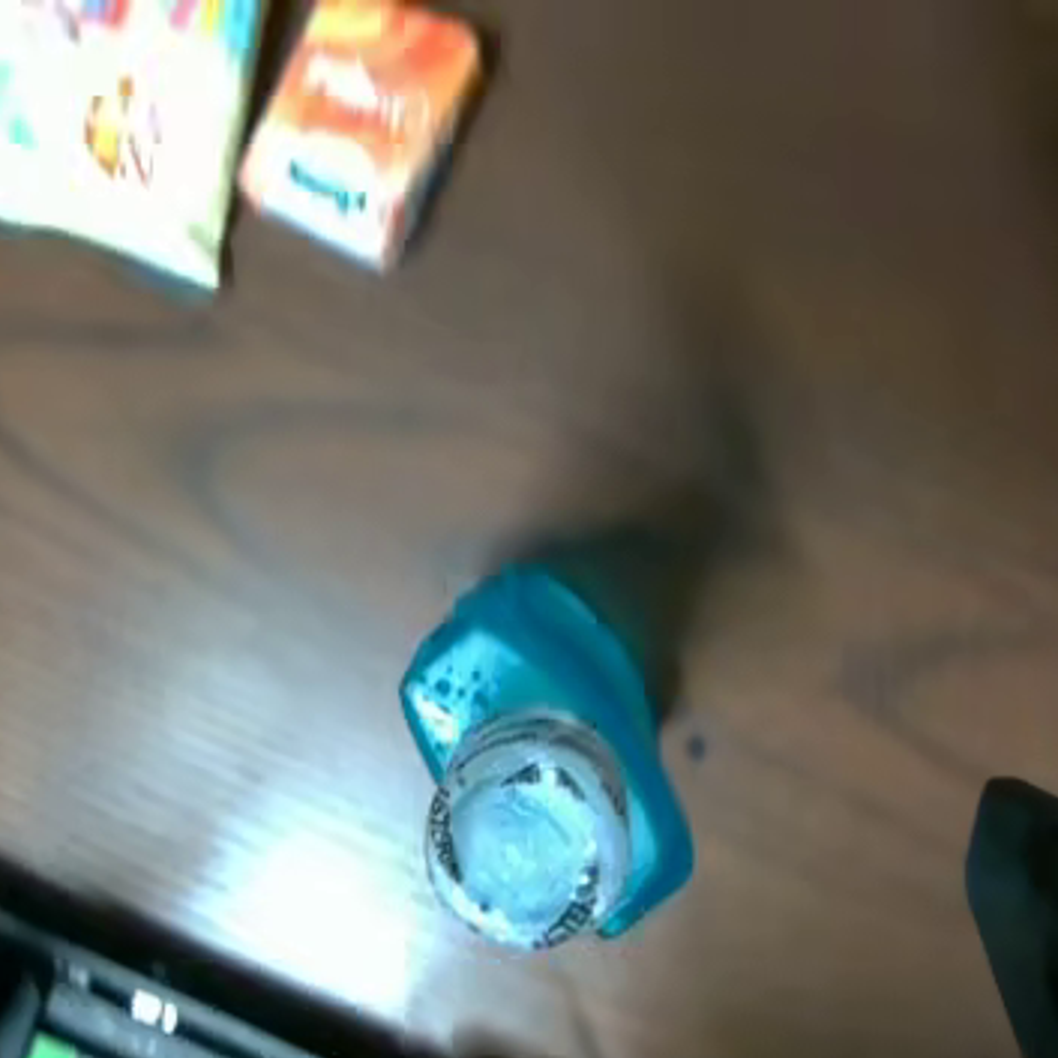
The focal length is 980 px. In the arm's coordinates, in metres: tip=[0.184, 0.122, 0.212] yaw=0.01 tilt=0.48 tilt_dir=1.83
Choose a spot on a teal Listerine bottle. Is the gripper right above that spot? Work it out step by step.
Teal Listerine bottle: at (555, 819)
Where the gripper would land: (489, 774)
Gap right in the image ≈ 0.010 m
Gap up in the image ≈ -0.007 m
Image right, in the arm's axes = (cos(yaw), sin(yaw)) = (cos(0.01), sin(0.01)) = (1.000, 0.010)
Image up, in the arm's axes = (-sin(yaw), cos(yaw)) = (-0.010, 1.000)
Move = gap right × image right + gap up × image up = 0.010 × (1.000, 0.010) + (-0.007) × (-0.010, 1.000) = (0.010, -0.007) m
Goal = tip + move = (0.184, 0.122) + (0.010, -0.007) = (0.194, 0.115) m
Distance to move = √(0.010² + (-0.007)²) = 0.012 m
Lined up (within 0.02 m)? 0.012 < 0.02, so yes
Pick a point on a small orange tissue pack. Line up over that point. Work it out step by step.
Small orange tissue pack: at (382, 70)
Where the gripper would land: (489, 774)
Gap right in the image ≈ -0.044 m
Gap up in the image ≈ 0.180 m
Image right, in the arm's axes = (cos(yaw), sin(yaw)) = (cos(0.01), sin(0.01)) = (1.000, 0.010)
Image up, in the arm's axes = (-sin(yaw), cos(yaw)) = (-0.010, 1.000)
Move = gap right × image right + gap up × image up = -0.044 × (1.000, 0.010) + 0.180 × (-0.010, 1.000) = (-0.046, 0.180) m
Goal = tip + move = (0.184, 0.122) + (-0.046, 0.180) = (0.138, 0.302) m
Distance to move = √((-0.046)² + 0.180²) = 0.186 m
Lined up before the move (within 0.02 m)? 0.186 ≥ 0.02, so no
